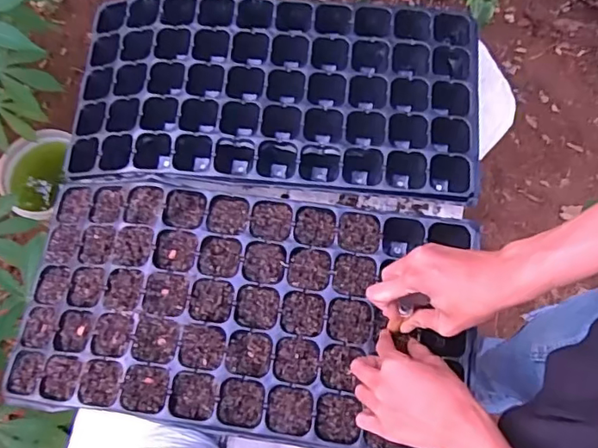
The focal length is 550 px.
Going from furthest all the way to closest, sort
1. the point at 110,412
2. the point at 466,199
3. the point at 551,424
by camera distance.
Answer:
the point at 466,199, the point at 110,412, the point at 551,424

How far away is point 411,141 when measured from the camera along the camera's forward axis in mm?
703

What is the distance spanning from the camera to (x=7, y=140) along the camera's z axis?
3.902ft

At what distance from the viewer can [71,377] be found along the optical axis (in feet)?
1.987

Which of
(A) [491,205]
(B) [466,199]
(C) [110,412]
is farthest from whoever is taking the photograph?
(A) [491,205]

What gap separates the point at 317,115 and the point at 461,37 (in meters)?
0.233

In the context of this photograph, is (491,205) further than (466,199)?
Yes

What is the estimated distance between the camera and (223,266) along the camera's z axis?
2.069 feet

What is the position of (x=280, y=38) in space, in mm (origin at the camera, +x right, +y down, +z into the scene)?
(-24, -244, 723)

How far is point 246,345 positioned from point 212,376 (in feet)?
0.158

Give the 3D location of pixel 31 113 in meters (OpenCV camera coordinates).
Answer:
(-0.585, -0.242, 1.195)

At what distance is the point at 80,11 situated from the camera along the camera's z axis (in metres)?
1.575

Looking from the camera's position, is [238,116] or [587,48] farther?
[587,48]

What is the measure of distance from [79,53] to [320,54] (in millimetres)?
1049

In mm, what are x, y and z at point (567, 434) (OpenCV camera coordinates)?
(209, 164, 422)

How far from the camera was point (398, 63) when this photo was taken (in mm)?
737

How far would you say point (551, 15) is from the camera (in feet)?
6.039

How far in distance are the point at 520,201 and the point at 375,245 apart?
44.53 inches

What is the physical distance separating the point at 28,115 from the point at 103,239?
69.5 centimetres

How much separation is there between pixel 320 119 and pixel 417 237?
19.3cm

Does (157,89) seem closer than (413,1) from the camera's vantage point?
Yes

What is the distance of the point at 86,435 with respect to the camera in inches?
21.76

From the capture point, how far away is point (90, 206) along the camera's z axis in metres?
0.681
